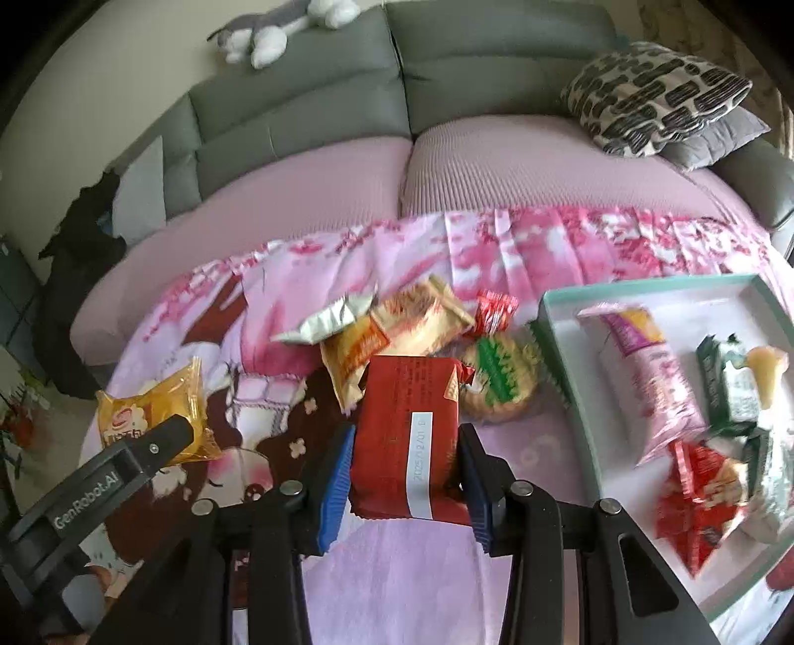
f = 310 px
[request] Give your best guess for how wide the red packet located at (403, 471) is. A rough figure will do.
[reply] 4 centimeters
